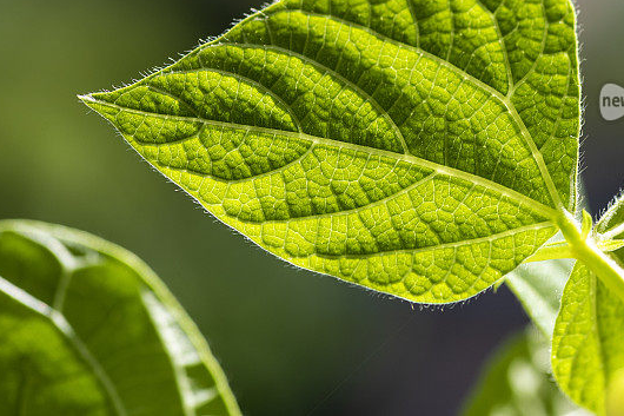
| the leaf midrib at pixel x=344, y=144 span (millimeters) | 54 |
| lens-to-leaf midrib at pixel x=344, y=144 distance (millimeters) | 162 |
